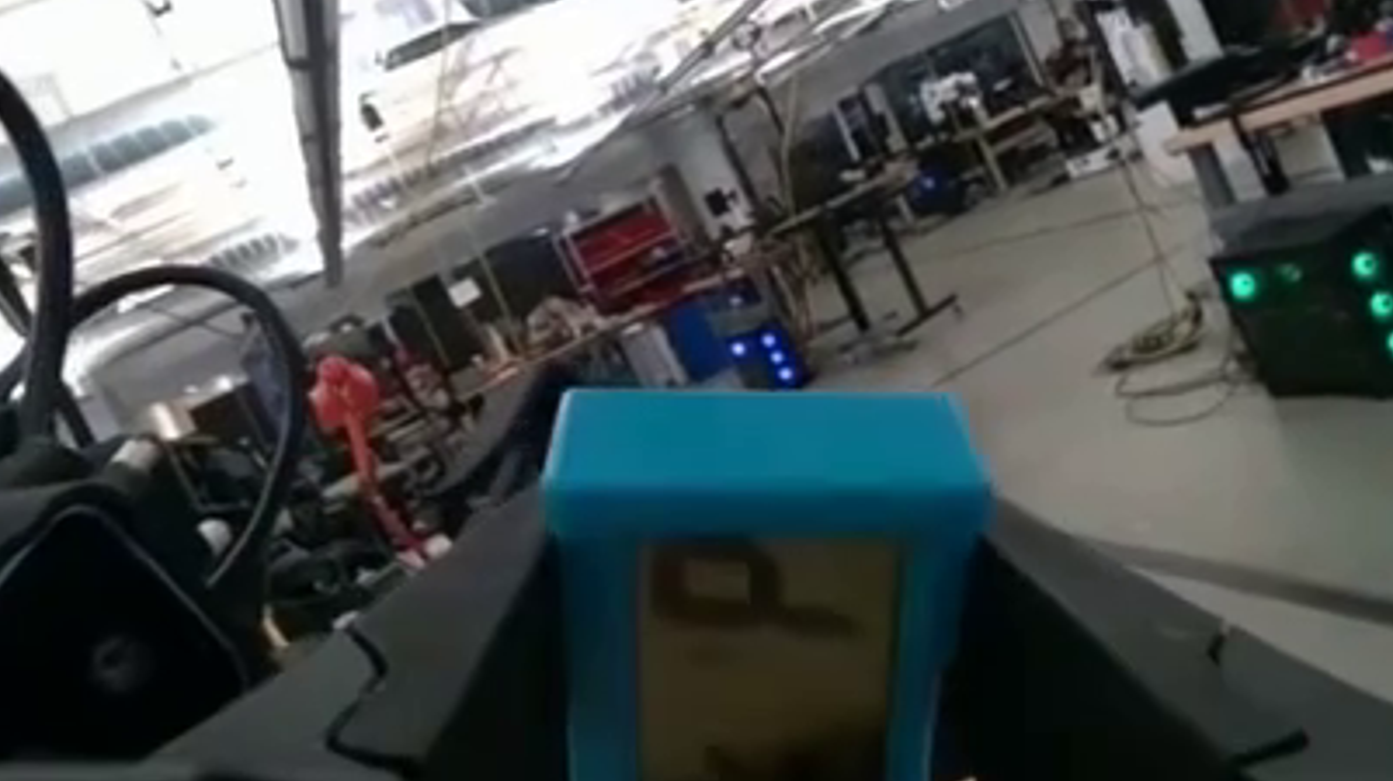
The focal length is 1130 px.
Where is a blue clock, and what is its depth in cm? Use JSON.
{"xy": [769, 518], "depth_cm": 8.9}
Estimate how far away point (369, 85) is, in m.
5.14
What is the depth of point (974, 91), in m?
5.82
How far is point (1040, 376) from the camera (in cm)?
468.0
